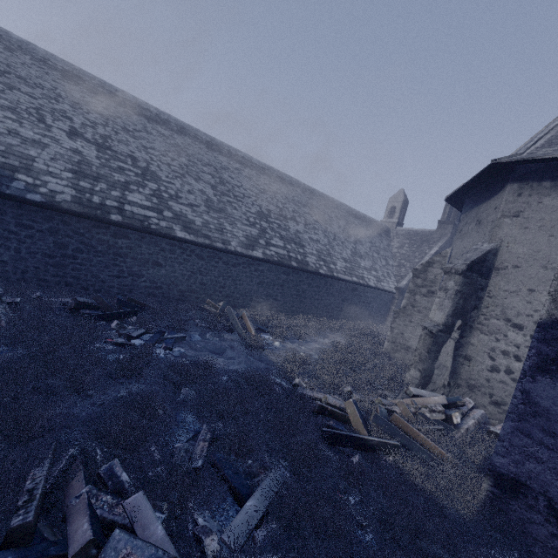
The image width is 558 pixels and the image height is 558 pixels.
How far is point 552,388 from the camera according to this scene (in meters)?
3.77

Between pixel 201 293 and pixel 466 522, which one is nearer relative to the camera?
pixel 466 522

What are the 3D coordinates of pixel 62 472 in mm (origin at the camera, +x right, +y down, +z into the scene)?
(-2321, 2078, 2988)

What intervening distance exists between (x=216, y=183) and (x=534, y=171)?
1236 centimetres

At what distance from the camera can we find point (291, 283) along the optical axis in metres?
14.3

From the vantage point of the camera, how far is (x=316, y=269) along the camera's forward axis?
15.0 meters

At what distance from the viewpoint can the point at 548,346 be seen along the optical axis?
3.87 metres

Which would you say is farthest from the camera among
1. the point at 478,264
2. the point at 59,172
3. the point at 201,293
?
the point at 201,293

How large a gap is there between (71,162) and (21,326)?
20.8 ft

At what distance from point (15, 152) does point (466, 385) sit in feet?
49.3

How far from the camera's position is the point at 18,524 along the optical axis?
2141 mm

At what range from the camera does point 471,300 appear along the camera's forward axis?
7.99 metres

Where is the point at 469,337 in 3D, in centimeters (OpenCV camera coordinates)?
(556, 172, 815)

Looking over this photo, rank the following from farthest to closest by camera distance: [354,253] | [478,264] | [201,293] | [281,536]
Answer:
[354,253] > [201,293] > [478,264] > [281,536]

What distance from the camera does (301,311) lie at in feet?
49.7

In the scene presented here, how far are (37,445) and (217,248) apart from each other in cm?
889

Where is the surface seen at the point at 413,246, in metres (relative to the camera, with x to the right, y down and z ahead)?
(11.70, -2.84, 24.23)

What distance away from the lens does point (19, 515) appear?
2.23m

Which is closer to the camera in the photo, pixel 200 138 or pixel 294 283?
pixel 294 283

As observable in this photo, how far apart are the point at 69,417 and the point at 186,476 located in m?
2.07

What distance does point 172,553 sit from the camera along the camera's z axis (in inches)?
93.0

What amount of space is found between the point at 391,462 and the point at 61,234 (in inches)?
407

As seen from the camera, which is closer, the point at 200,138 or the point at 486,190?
the point at 486,190
